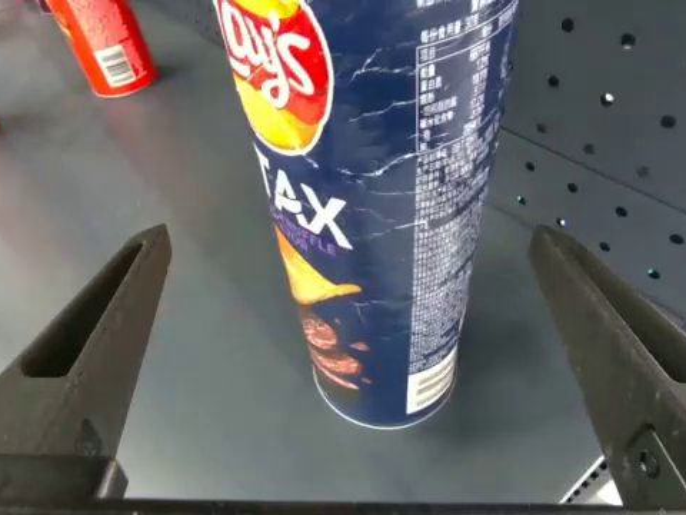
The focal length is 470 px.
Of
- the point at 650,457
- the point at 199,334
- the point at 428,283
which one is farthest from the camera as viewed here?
the point at 199,334

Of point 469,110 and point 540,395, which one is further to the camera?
point 540,395

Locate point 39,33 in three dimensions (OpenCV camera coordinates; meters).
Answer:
(-0.399, -0.295, 0.589)

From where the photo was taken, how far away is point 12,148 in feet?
1.300

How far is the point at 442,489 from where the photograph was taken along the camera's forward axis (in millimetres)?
193

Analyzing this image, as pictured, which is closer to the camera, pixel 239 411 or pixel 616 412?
pixel 616 412

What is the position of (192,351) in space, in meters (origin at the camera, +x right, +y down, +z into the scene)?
(-0.080, 0.050, 0.243)

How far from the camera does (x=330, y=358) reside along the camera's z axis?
17.7 centimetres

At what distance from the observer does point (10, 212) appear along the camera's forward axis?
0.334 meters

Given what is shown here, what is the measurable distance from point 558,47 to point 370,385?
0.555 ft

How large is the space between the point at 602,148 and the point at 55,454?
0.238 meters

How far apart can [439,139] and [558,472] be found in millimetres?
160

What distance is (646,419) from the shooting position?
0.082m

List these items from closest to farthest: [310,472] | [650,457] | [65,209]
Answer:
[650,457]
[310,472]
[65,209]

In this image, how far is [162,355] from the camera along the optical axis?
24.3cm

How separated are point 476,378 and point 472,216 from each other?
4.71 inches

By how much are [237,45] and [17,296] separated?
26.4 centimetres

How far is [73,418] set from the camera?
7.2cm

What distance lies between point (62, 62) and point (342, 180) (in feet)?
1.831

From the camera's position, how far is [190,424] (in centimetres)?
21.6

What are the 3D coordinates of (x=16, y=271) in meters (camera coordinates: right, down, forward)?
(-0.214, 0.009, 0.293)

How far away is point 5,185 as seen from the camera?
0.358 metres
